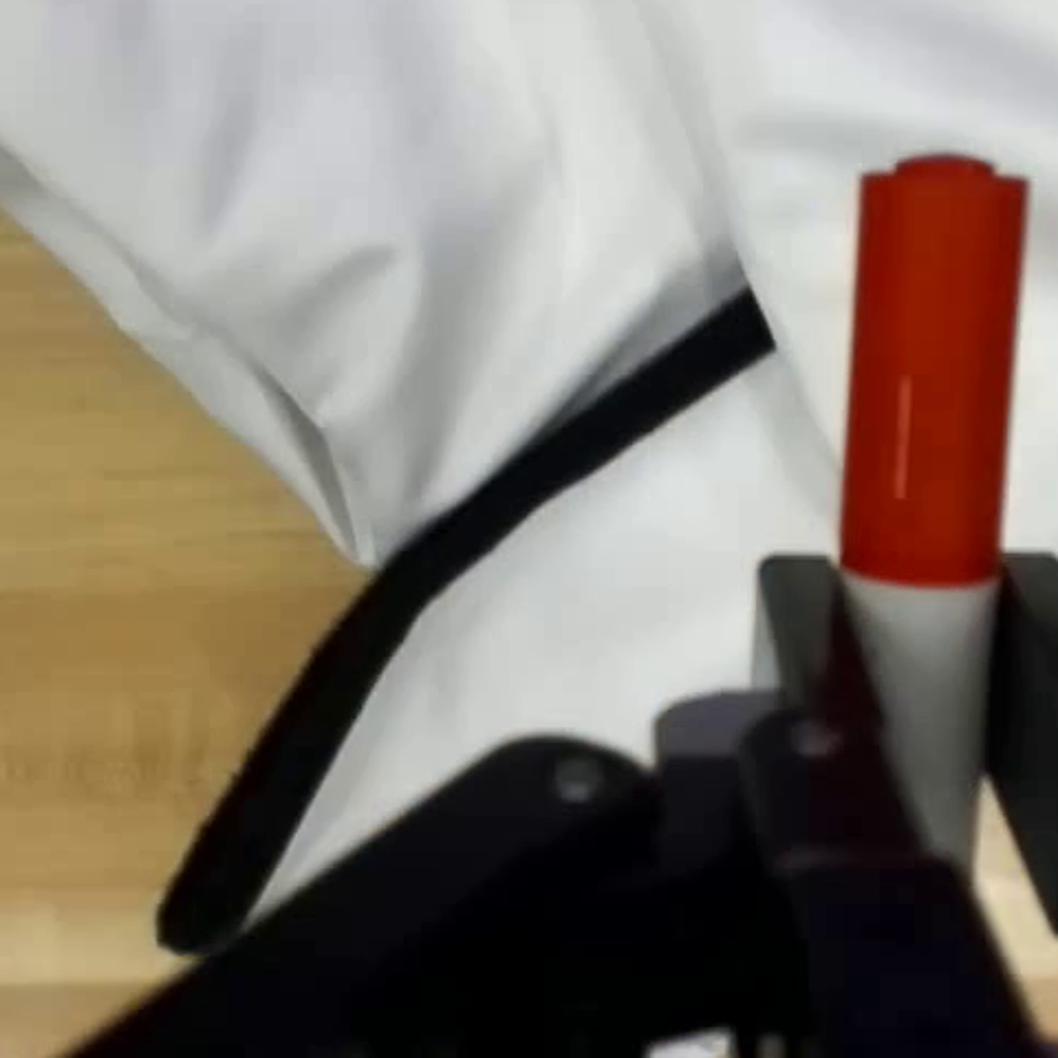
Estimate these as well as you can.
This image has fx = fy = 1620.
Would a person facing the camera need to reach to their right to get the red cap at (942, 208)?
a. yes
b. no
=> b
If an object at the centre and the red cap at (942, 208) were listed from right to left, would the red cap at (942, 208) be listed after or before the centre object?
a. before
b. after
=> a
